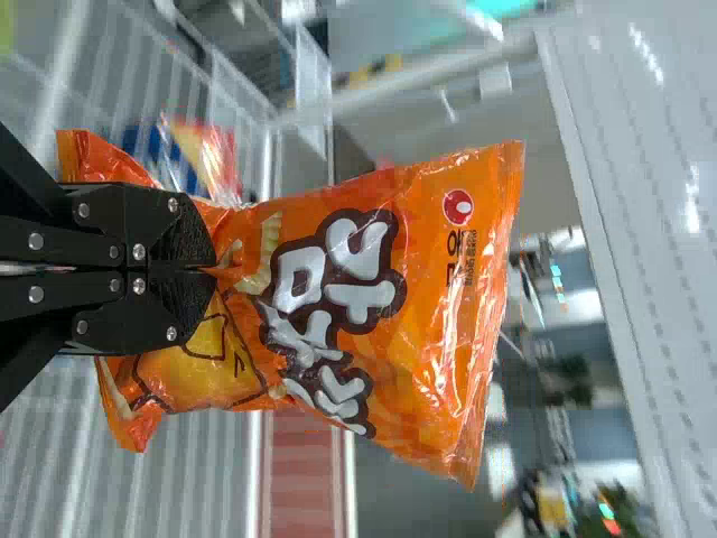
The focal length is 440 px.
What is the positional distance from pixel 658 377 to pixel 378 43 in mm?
2021

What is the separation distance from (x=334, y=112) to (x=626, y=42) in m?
0.321

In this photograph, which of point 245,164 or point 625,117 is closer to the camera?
point 625,117

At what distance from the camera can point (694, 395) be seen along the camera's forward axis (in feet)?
0.987

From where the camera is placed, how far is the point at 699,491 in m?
0.283

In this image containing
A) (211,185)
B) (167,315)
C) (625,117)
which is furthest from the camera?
(211,185)

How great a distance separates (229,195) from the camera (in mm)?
510

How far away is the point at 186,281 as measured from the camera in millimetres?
145

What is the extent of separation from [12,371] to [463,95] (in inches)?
67.75

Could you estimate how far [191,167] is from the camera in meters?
0.483

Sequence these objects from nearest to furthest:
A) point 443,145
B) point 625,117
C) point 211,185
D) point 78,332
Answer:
point 78,332 → point 625,117 → point 211,185 → point 443,145

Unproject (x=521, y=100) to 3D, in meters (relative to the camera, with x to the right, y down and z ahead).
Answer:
(0.552, -0.582, 1.535)

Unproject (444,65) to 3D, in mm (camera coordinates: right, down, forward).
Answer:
(91, -227, 495)

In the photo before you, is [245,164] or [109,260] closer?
[109,260]

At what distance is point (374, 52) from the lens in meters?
2.021

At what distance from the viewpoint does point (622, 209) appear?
14.19 inches

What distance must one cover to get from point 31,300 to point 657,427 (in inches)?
14.26

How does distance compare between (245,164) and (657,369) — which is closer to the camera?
(657,369)

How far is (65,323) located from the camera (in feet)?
0.353

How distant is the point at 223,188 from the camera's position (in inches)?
19.86

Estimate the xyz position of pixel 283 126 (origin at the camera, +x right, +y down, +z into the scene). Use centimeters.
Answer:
(-10.5, -18.6, 58.4)

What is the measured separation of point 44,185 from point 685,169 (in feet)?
1.367

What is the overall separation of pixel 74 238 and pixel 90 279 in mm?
11
